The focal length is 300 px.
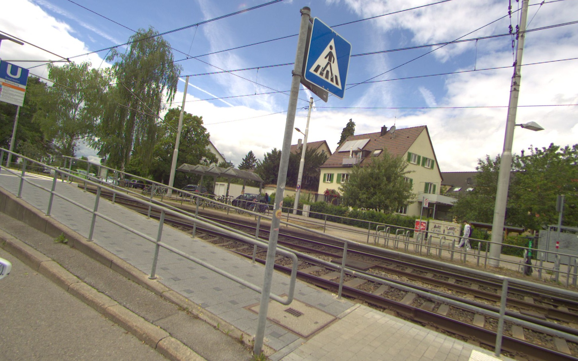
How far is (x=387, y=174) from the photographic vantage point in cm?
2793

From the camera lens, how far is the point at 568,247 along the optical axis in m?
17.7

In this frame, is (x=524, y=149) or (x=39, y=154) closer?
(x=524, y=149)

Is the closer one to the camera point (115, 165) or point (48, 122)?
point (115, 165)

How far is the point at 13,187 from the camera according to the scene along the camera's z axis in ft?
25.5

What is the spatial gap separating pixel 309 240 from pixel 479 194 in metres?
20.6

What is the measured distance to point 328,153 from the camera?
5223 centimetres

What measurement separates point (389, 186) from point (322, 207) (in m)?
6.17

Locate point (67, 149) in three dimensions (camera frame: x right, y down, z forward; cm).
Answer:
(-2454, -420, 3268)

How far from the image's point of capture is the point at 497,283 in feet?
26.8

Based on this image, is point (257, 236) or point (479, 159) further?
point (479, 159)

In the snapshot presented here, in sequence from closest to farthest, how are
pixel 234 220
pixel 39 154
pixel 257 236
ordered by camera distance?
1. pixel 257 236
2. pixel 234 220
3. pixel 39 154

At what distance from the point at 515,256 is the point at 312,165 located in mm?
29955

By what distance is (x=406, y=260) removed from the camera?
1011cm

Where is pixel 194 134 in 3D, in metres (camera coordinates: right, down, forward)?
(-16.35, -8.85, 50.56)

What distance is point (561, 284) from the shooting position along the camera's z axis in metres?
8.88

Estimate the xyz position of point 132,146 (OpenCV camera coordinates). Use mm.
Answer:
(-14095, -3597, 26560)

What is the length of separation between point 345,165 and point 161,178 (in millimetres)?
31197

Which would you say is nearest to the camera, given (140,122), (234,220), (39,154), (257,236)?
(257,236)

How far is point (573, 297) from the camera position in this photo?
7.71 metres

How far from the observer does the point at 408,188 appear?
27.9m

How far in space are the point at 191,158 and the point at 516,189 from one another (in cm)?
3926

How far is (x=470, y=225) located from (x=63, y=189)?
23861mm
